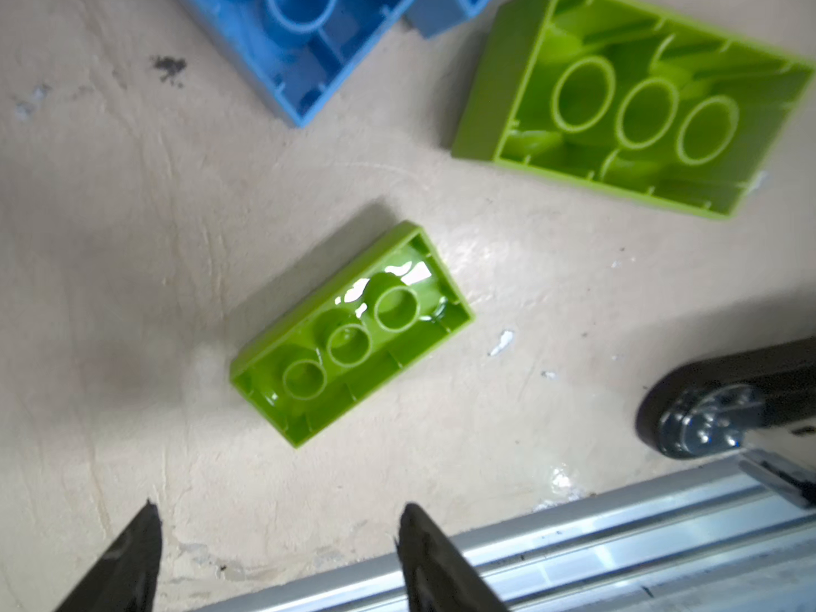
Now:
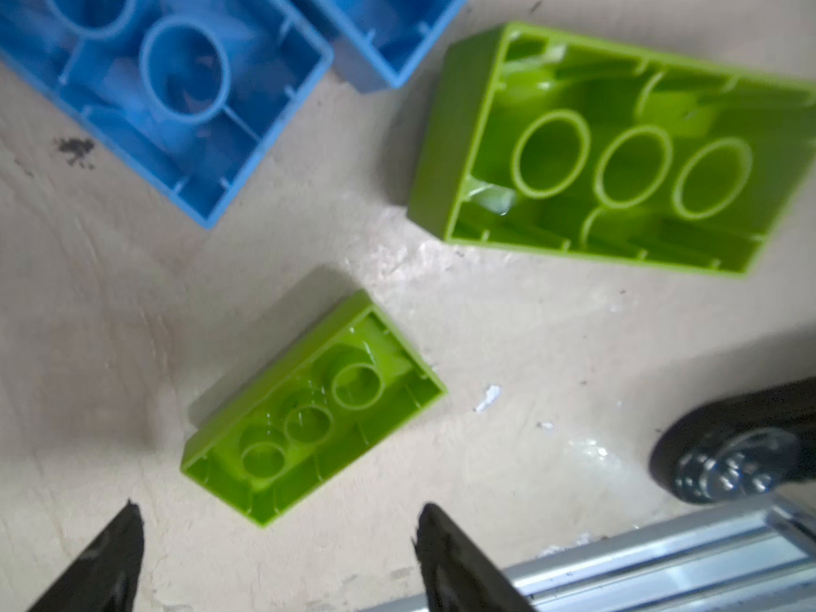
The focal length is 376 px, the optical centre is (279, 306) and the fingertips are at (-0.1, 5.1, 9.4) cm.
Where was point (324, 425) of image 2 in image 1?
[363, 346]
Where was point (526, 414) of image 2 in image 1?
[533, 362]
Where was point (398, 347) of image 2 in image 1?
[436, 272]
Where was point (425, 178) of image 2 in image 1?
[472, 118]
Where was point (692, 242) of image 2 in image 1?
[687, 192]
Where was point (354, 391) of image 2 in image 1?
[392, 316]
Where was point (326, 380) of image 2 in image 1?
[369, 301]
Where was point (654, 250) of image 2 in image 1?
[659, 190]
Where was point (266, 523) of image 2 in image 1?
[299, 444]
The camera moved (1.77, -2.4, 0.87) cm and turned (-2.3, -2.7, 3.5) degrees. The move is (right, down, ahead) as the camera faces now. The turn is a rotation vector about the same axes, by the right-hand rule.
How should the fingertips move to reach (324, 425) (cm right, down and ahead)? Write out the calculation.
In image 1: (363, 346)
Lens distortion: small
Corrected for the turn = (363, 346) rotated by (2.3, 2.7, -3.5) degrees = (383, 325)
Parallax in y = 325 - 425 = -100 px
Pixels from centre = 325 - 306 = 19 px
Depth = (focal length * move down - pixels from centre * move ahead) / parallax = (376 * (-2.4) - 19 * 0.87) / (-100) = (-902.4 - 16.53) / (-100) = -918.93 / (-100) = 9.2 cm
Right of the camera ≈ 1.1 cm
Down from the camera ≈ 2.7 cm
From the fingertips = (right, down, depth) - fingertips = (1.1, 2.7, 9.2) - (-0.1, 5.1, 9.4) = (1.2, -2.4, -0.2) cm
Between the fingers? no
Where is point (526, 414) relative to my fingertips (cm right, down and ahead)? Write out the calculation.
In image 1: (533, 362)
Lens distortion: small
Corrected for the turn = (533, 362) rotated by (2.3, 2.7, -3.5) degrees = (561, 332)
Parallax in y = 332 - 414 = -82 px
Pixels from centre = 332 - 306 = 26 px
Depth = (focal length * move down - pixels from centre * move ahead) / parallax = (376 * (-2.4) - 26 * 0.87) / (-82) = (-902.4 - 22.62) / (-82) = -925.02 / (-82) = 11.3 cm
Right of the camera ≈ 7.5 cm
Down from the camera ≈ 3.0 cm
From the fingertips = (right, down, depth) - fingertips = (7.5, 3.0, 11.3) - (-0.1, 5.1, 9.4) = (7.6, -2.1, 1.9) cm
Between the fingers? no
